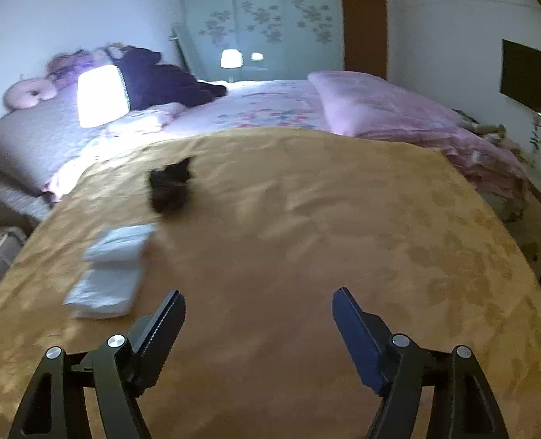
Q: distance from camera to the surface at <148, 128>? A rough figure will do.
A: Approximately 93 centimetres
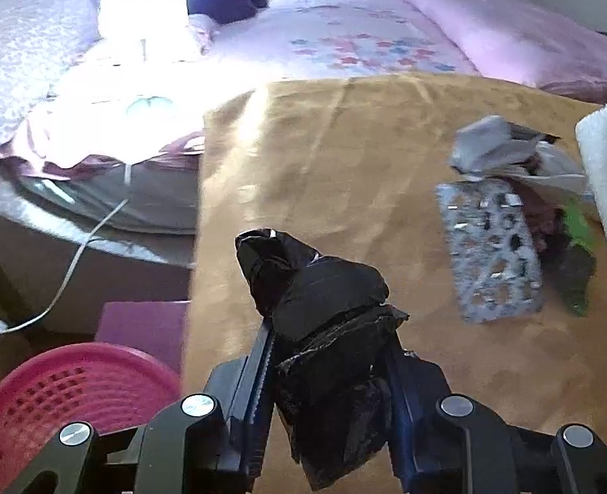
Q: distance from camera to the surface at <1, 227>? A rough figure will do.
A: Approximately 63 centimetres
